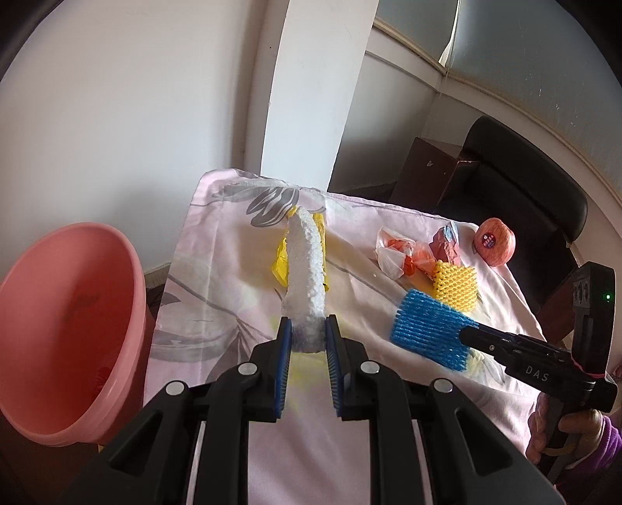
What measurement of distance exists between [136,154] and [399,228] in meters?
0.589

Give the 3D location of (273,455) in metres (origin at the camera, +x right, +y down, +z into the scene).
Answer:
(-0.024, 0.125, 0.118)

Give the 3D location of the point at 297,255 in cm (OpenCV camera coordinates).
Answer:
(-0.7, -0.5, 14.9)

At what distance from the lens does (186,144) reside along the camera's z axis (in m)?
0.492

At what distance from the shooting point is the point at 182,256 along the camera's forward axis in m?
0.208

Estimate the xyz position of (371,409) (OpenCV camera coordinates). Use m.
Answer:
(0.020, 0.047, 0.066)

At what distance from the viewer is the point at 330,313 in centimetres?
21.0

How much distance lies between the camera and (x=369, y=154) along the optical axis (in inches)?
46.79

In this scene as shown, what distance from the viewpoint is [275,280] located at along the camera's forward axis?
22.4 cm

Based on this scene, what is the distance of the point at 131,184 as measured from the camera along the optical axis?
45.5cm

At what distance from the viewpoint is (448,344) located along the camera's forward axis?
18.9 cm

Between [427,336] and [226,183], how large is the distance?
1.006 feet

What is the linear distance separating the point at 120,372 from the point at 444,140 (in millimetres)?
1744

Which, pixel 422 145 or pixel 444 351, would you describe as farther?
pixel 422 145

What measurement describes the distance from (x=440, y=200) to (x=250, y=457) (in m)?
0.858

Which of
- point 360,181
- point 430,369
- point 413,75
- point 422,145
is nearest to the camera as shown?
point 430,369

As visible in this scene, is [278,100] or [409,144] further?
[409,144]

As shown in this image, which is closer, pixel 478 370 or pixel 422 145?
pixel 478 370

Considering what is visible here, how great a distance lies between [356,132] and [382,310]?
105.1cm

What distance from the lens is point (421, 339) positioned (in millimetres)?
195

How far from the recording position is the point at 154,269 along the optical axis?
0.672 meters

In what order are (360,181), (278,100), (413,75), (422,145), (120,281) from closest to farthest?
1. (120,281)
2. (278,100)
3. (422,145)
4. (413,75)
5. (360,181)

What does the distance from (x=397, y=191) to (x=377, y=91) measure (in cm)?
54.0
